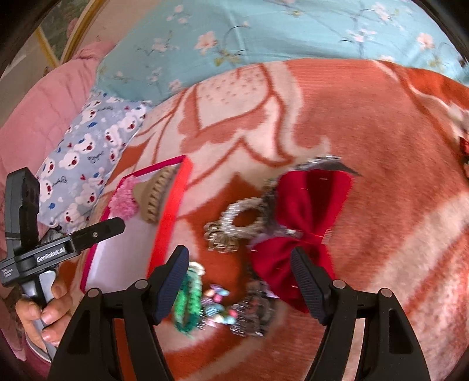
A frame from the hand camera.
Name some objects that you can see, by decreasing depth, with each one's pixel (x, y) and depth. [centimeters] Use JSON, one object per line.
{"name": "pink scrunchie", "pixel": [122, 204], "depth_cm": 29.4}
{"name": "red and white box", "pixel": [113, 264], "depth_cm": 26.0}
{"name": "pearl hair tie", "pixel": [222, 236], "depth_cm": 22.1}
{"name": "green braided hair tie", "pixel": [187, 314], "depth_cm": 17.2}
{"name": "red bow hair clip", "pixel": [305, 204], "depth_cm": 15.5}

